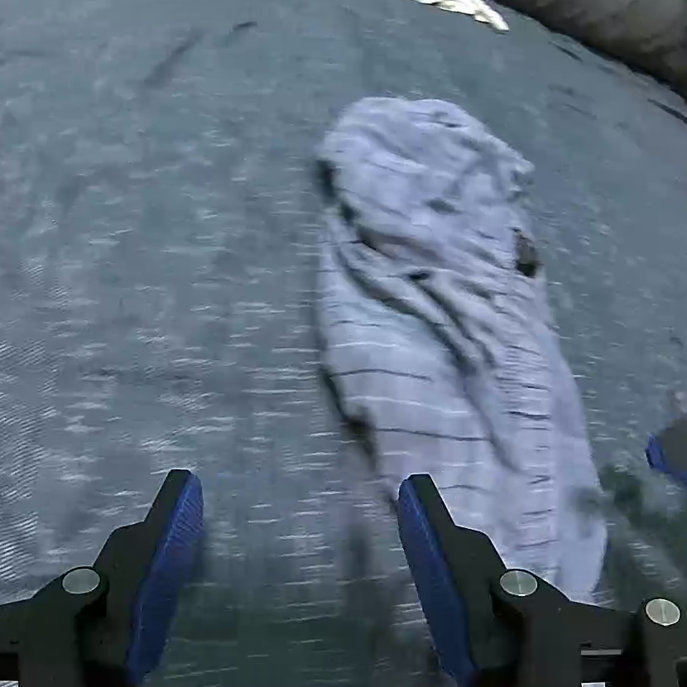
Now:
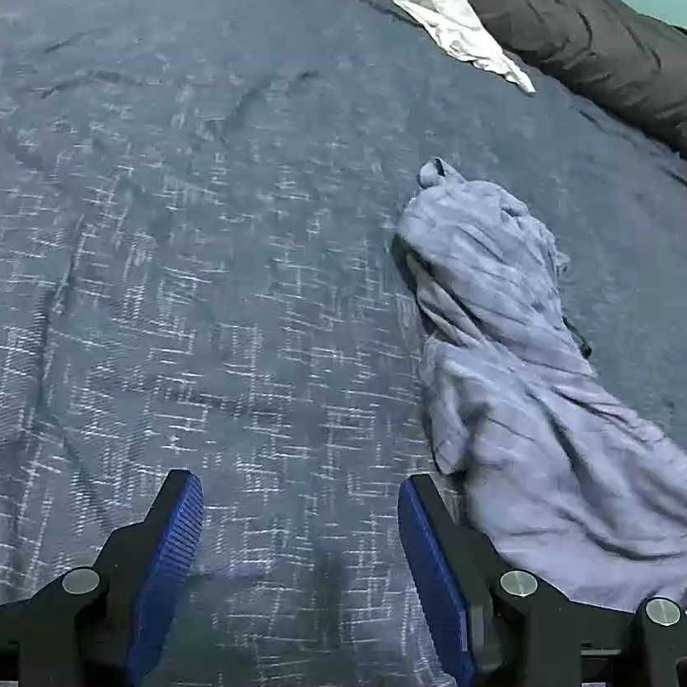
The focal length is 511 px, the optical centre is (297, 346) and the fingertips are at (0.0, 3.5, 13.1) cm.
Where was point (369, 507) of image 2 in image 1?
[308, 483]
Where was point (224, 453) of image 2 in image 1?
[133, 430]
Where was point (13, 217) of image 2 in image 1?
out of view
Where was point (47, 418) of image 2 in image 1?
out of view
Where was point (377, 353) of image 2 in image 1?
[310, 302]
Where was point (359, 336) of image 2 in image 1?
[289, 286]
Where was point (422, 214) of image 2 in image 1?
[353, 143]
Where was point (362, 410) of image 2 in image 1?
[297, 370]
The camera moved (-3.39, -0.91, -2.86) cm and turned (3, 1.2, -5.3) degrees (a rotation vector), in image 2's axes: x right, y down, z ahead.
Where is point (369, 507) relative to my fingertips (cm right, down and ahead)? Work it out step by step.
Match in image 1: (308, 483)
Lens distortion: small
Without the rotation = (308, 483) rotated by (-3, -1.2, 5.3) degrees = (283, 512)
Parallax in x = 283 − 369 = -86 px
Pixels from centre = 283 − 297 = -14 px
Depth = (focal length × move right − pixels from centre × move ahead) ÷ parallax = (511 × (-3.39) − (-14) × (-2.86)) ÷ (-86) = (-1732.29 − 40.04) ÷ (-86) = -1772.33 ÷ (-86) = 20.6 cm
Right of the camera ≈ 3.0 cm
Down from the camera ≈ 6.8 cm
Offset = (right, down, depth) − fingertips = (3.0, 6.8, 20.6) − (0.0, 3.5, 13.1) = (3.0, 3.3, 7.5) cm
Would closing now pinch that exact spot? no
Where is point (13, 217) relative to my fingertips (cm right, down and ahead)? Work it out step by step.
Match in image 1: out of view, so can't triangulate
Depth by eye ≈ 19.8 cm
Right of the camera ≈ -12.7 cm
Down from the camera ≈ -5.8 cm
Offset = (right, down, depth) − fingertips = (-12.7, -5.8, 19.8) − (0.0, 3.5, 13.1) = (-12.7, -9.3, 6.7) cm
Would closing now pinch that exact spot? no
